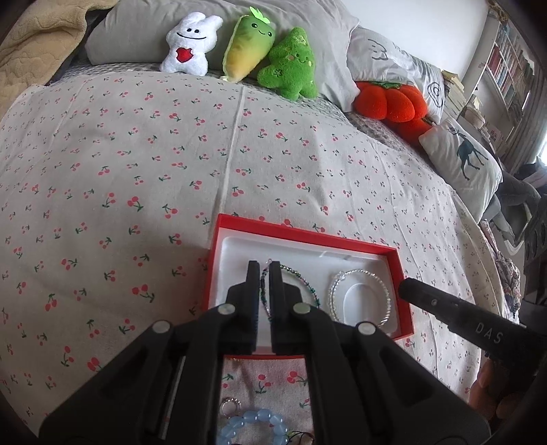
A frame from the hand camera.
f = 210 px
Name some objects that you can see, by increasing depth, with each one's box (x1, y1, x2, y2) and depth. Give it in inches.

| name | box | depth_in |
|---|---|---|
| clear beaded bracelet | [328, 269, 391, 327] | 6.6 |
| red and white box | [202, 214, 414, 355] | 6.7 |
| yellow green carrot plush | [222, 7, 275, 82] | 13.8 |
| green plush toy | [257, 27, 318, 100] | 16.1 |
| red tomato plush | [353, 82, 427, 123] | 21.7 |

